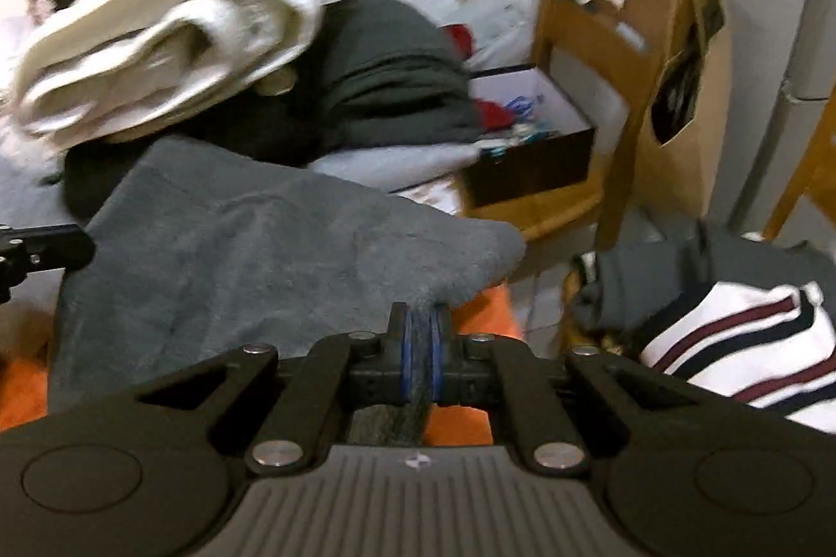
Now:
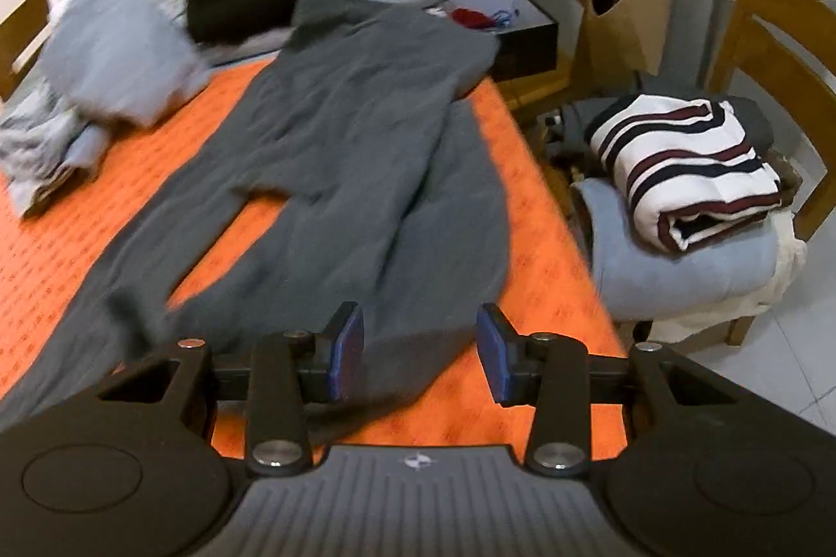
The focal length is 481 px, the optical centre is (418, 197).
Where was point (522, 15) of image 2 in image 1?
[547, 104]
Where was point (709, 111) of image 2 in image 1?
[795, 306]
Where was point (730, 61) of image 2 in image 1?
[801, 190]
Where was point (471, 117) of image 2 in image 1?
hidden
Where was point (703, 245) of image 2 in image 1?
hidden
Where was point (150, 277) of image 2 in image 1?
out of view
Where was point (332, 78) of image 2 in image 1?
hidden
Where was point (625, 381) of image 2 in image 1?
on the gripper
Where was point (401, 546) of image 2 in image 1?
on the gripper
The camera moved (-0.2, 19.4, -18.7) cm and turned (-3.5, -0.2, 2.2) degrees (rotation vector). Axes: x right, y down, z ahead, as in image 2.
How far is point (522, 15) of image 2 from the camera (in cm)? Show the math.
In image 1: (547, 104)
Lens distortion: too large to triangulate
Estimated depth ≈ 108.6 cm
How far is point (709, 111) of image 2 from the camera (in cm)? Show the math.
In image 1: (795, 306)
Lens distortion: too large to triangulate
Estimated depth ≈ 56.9 cm
